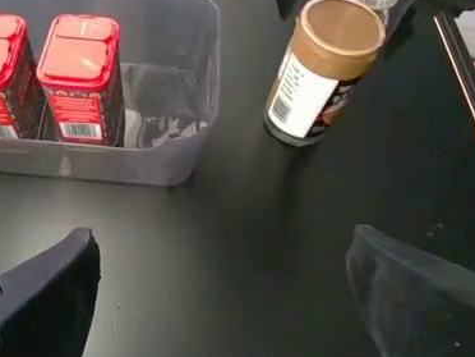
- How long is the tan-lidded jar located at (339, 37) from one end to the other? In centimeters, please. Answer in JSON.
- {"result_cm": 12.2}
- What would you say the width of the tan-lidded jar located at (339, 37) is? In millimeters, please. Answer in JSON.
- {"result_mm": 53}
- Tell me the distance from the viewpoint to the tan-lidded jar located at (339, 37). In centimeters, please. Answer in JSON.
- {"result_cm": 28.4}
